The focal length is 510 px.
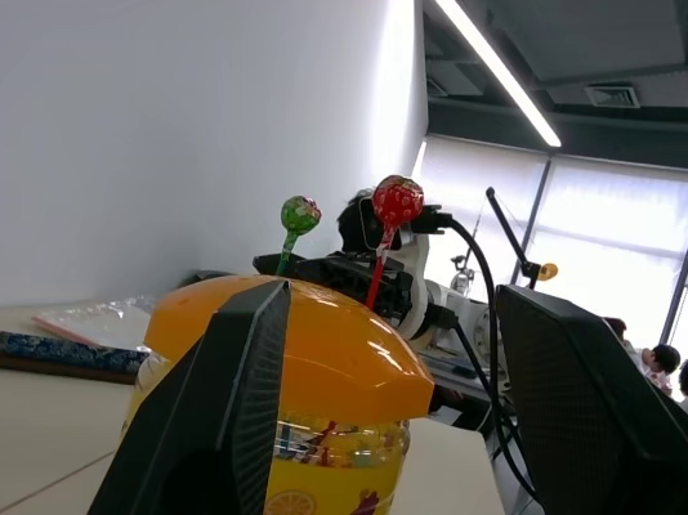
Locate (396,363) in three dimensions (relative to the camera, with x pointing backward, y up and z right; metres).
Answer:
(-0.215, -0.045, 0.022)

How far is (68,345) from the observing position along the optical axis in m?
0.620

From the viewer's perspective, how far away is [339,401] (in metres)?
0.201

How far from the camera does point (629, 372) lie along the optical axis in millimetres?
65

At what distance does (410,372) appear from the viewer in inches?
8.49

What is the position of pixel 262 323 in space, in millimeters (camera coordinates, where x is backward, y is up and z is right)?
(-78, -10, -13)

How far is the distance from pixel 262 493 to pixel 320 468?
0.133 metres

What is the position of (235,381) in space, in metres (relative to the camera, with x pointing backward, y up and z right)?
(-0.066, -0.016, -0.014)

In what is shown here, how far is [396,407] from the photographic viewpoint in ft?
0.685

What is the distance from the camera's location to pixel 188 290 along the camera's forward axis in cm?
23.8

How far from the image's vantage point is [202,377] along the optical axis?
66mm

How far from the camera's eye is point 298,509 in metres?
0.196

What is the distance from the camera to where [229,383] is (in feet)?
0.214
